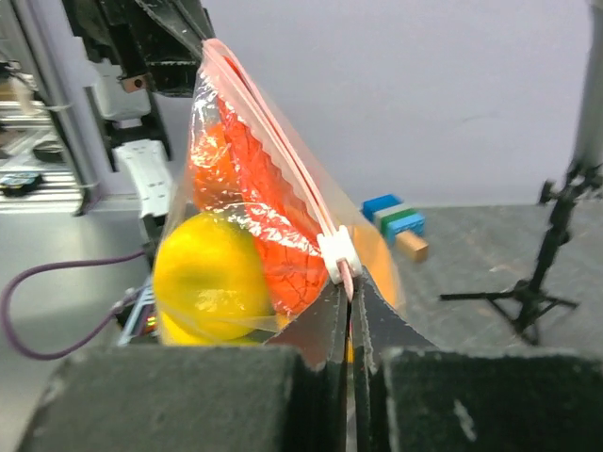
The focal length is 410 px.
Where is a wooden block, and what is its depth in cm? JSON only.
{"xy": [411, 244], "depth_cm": 63.2}
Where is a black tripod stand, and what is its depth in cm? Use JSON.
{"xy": [528, 294], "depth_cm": 47.5}
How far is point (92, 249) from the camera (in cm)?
63.4
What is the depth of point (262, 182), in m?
0.172
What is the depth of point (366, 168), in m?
0.795
